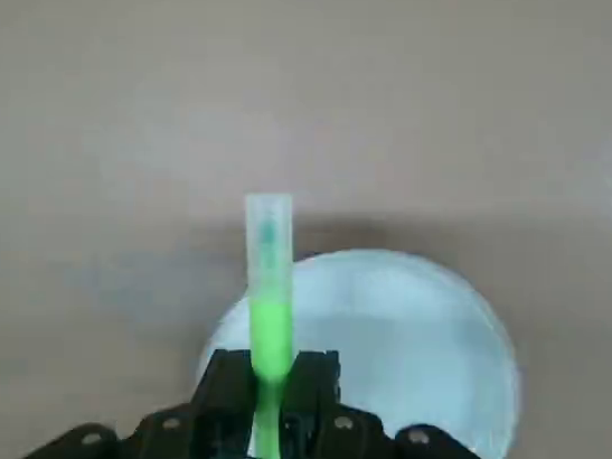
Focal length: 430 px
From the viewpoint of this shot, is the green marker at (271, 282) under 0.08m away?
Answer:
no
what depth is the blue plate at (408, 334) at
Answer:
around 0.263m
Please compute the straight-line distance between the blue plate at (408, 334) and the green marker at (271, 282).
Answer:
around 0.165m
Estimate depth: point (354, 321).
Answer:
around 0.262m
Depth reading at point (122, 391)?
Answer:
around 0.269m
